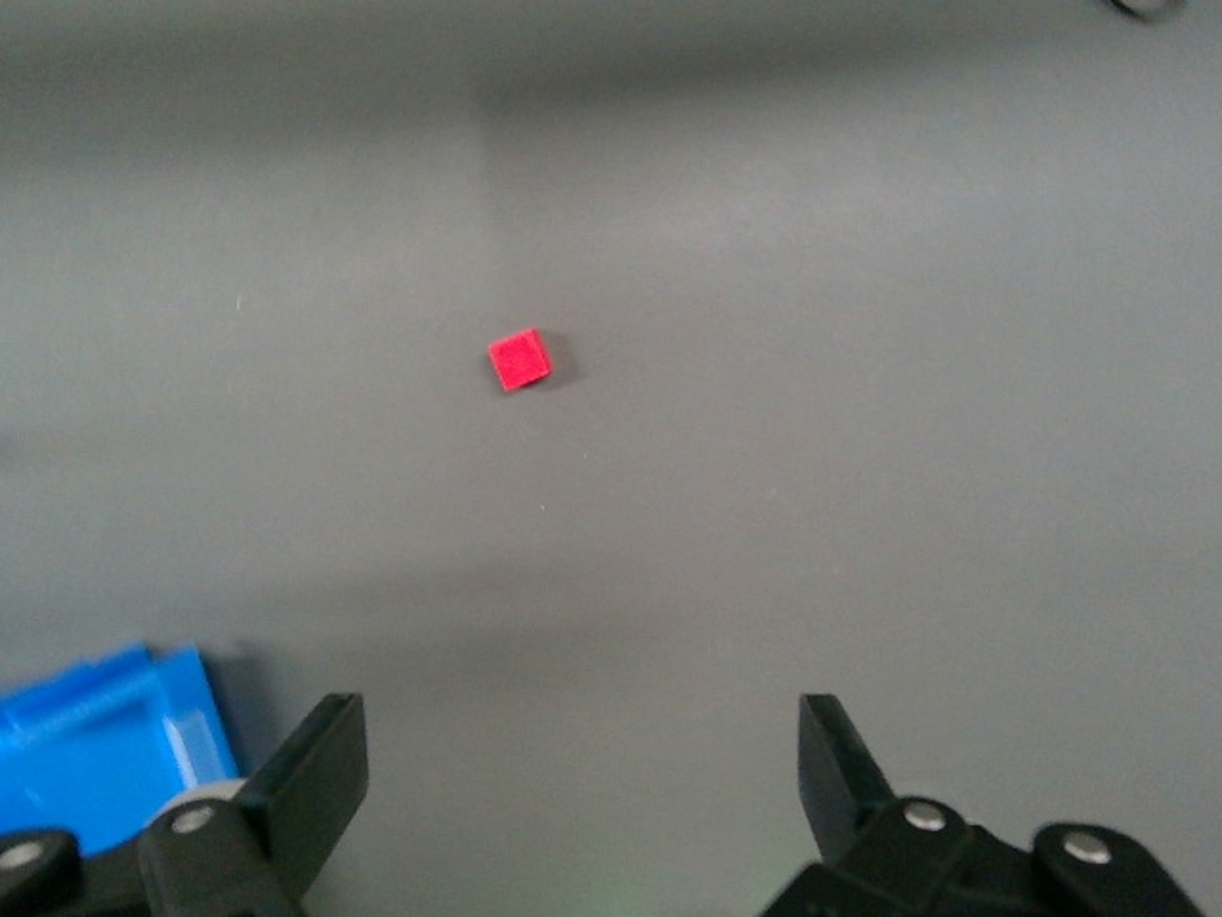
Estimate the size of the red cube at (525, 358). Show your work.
Physical size ≈ 4.6 cm
Endpoints: (493, 371), (546, 350)
Size in the image = √((546 − 493)² + (371 − 350)²) = 57 px
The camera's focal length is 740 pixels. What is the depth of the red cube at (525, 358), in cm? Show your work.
Depth = focal length × physical size / size in the image = 740 × 4.6 / 57 = 59.7 cm
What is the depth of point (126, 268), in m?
0.583
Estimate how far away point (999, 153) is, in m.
0.556
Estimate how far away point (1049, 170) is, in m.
0.557
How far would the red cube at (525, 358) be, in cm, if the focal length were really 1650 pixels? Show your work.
Depth = focal length × physical size / size in the image = 1650 × 4.6 / 57 = 133.2 cm
